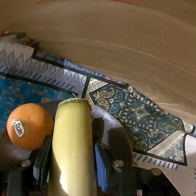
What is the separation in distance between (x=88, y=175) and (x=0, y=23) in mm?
396

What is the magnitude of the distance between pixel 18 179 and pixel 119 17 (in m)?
0.232

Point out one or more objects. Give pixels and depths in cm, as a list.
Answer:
- orange (29, 126): 13.1 cm
- plate (118, 136): 18.2 cm

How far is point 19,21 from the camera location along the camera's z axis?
22.2 cm

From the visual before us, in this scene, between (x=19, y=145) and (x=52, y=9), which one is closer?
(x=19, y=145)

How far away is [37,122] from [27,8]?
0.247 meters

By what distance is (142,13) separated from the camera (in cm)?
16.0

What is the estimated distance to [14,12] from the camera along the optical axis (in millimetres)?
206

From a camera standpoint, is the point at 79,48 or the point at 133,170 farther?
the point at 79,48

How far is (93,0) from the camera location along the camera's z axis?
16.9cm

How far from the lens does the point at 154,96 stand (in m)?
0.237

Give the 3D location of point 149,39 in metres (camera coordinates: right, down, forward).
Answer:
(0.087, -0.095, 0.184)

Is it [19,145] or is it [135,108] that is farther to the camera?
[135,108]

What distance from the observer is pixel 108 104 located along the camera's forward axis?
25.0 centimetres

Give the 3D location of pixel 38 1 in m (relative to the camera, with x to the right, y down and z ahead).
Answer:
(-0.105, -0.202, 0.184)

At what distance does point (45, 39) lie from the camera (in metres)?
0.239

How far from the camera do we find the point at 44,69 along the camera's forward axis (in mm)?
227

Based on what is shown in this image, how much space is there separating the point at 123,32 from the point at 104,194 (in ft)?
0.763
